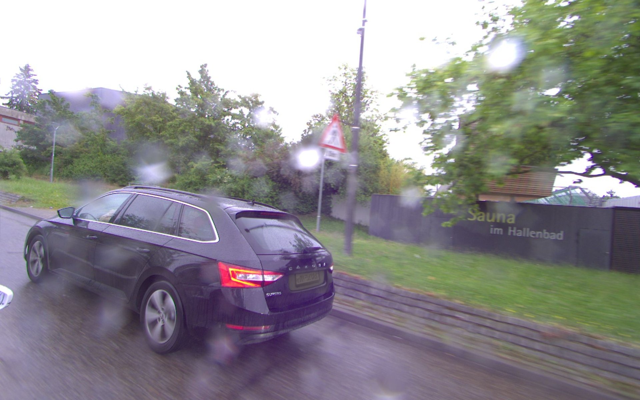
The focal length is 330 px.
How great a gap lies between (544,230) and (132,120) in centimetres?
3140

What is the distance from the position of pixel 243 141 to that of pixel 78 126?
55.6 ft

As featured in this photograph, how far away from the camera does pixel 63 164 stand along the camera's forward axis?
2878cm

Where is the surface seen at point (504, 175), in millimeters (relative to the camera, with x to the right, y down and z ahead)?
(3270, -575, 5862)

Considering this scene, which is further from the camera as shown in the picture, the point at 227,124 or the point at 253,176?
the point at 227,124

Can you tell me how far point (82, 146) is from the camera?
2908cm

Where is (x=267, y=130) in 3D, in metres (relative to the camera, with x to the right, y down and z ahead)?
(-4.12, -5.78, 25.29)

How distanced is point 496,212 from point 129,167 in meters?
28.5

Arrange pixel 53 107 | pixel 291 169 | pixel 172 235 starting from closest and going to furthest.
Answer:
pixel 172 235
pixel 291 169
pixel 53 107

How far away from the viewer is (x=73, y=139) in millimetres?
27787

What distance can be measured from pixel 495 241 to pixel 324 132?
639 inches

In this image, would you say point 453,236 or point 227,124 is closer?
point 453,236

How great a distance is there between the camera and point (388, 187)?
83.4 ft

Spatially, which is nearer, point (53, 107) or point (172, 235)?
point (172, 235)

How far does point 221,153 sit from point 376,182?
12120 millimetres

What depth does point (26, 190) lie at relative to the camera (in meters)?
14.1

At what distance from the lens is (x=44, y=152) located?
29.6 meters

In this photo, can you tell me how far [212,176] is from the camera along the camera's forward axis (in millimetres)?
23089

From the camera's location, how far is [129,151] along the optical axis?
31.9 m

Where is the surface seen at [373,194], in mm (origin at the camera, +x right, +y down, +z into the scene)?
(3855, -1057, 24517)

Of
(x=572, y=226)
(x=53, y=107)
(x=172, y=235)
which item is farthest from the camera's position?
(x=53, y=107)

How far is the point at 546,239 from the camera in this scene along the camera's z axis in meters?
17.8

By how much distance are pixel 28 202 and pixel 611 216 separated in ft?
87.1
